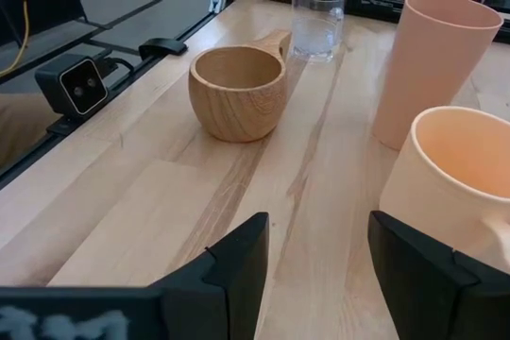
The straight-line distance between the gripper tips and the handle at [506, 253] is 4 inches.
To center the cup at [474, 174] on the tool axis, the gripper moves 5 inches to the right and 1 inch down.
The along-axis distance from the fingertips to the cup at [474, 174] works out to 5 inches.
